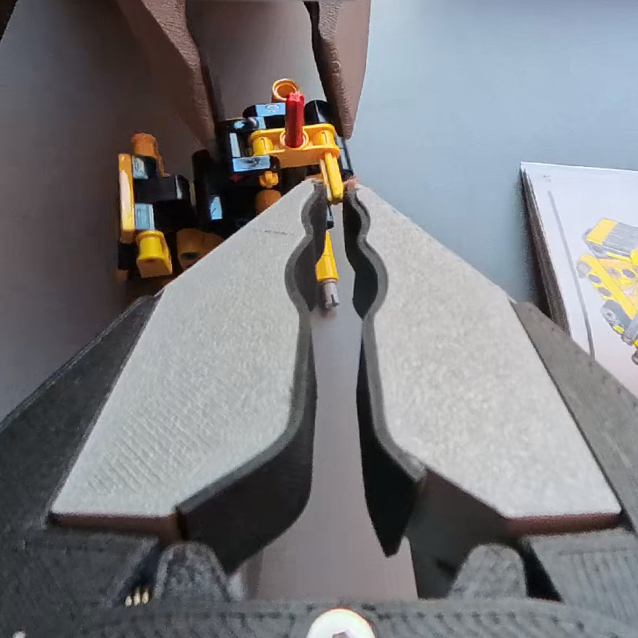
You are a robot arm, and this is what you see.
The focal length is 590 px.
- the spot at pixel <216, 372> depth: 3.3 inches
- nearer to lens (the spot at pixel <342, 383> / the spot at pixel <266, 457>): the spot at pixel <266, 457>
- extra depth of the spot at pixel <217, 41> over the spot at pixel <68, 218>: 1.2 inches
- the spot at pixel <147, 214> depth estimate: 6.1 inches
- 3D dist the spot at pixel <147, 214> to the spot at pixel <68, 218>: 2.3 inches
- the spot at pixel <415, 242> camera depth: 4.3 inches
